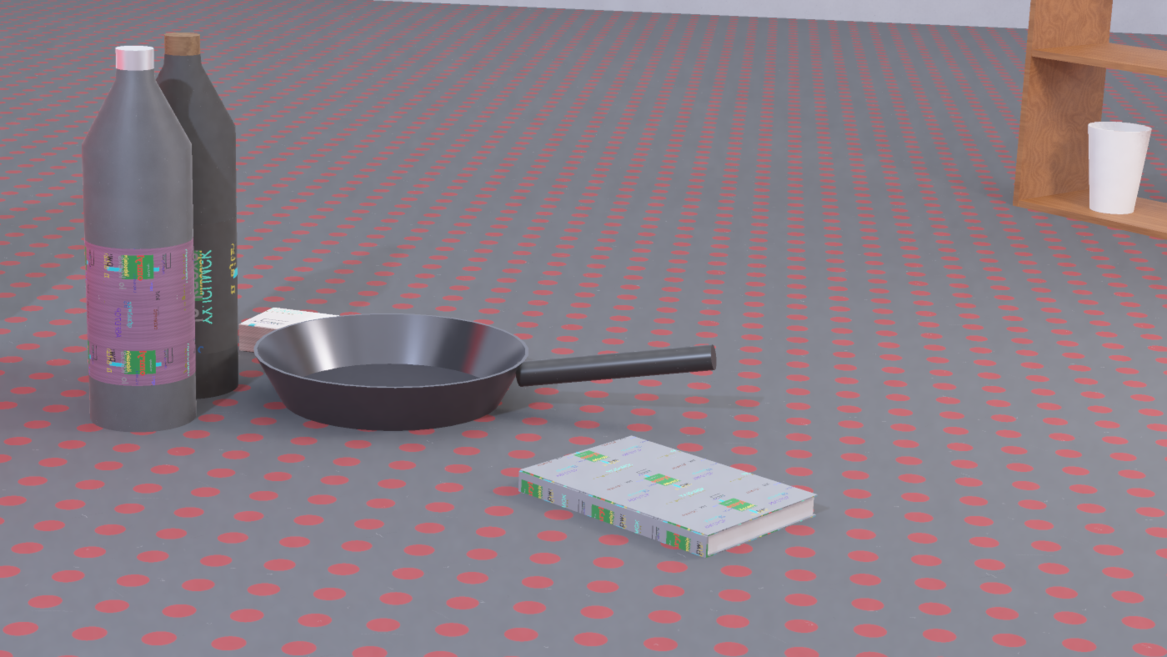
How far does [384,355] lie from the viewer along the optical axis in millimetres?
1911

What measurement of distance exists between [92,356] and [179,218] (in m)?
0.14

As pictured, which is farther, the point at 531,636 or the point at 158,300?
the point at 158,300

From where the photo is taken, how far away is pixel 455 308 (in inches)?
83.76

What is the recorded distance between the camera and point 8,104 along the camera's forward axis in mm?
3270

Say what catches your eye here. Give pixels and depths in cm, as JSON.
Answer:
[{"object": "book", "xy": [668, 495], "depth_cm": 154.6}, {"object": "bottle", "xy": [139, 255], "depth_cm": 166.7}]

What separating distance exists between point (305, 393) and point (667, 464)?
322 millimetres

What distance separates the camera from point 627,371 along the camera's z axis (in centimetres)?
175.3

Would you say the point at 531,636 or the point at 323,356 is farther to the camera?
the point at 323,356

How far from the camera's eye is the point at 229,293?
1.80m

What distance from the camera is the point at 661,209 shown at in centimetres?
264.6

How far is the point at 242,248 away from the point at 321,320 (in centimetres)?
49.5

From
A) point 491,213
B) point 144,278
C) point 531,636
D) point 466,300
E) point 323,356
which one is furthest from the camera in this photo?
point 491,213

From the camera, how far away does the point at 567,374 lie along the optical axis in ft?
5.79

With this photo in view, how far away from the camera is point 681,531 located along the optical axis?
1.48 metres

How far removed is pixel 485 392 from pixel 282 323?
0.29m

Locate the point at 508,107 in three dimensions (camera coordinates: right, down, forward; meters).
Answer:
(-0.124, -0.363, 3.401)

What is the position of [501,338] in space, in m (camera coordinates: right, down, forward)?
(-0.075, 0.009, 1.875)
